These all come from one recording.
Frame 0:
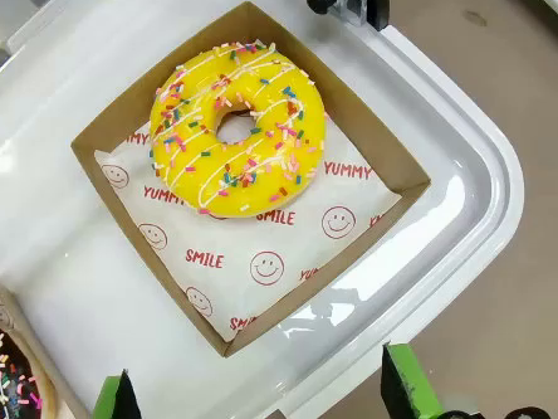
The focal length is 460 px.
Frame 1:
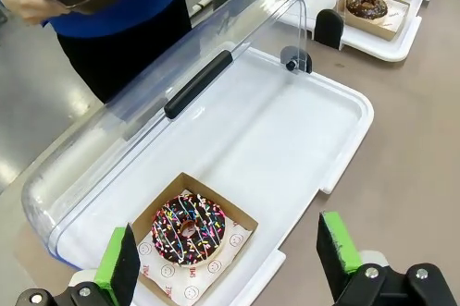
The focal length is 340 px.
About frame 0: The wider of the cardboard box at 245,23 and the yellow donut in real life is the cardboard box.
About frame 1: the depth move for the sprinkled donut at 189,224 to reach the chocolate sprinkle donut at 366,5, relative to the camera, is farther
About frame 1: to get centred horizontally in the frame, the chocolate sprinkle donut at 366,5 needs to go left.
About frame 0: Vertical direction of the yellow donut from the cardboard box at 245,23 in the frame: down
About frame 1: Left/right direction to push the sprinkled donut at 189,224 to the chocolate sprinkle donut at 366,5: right.
